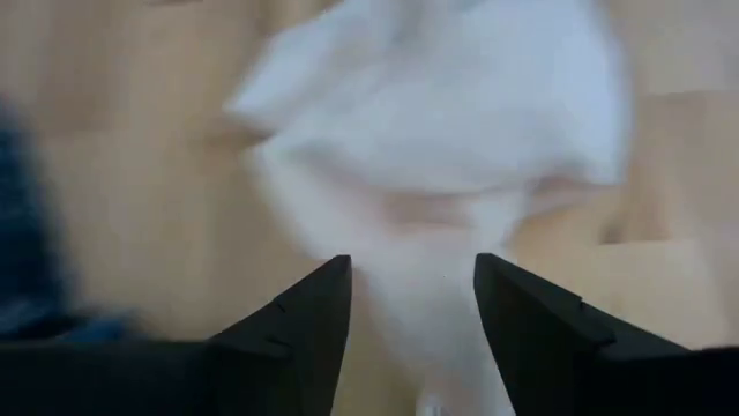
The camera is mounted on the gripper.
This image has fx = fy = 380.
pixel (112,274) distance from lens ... 6.3 inches
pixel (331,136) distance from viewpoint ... 6.8 inches
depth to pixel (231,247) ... 6.4 inches
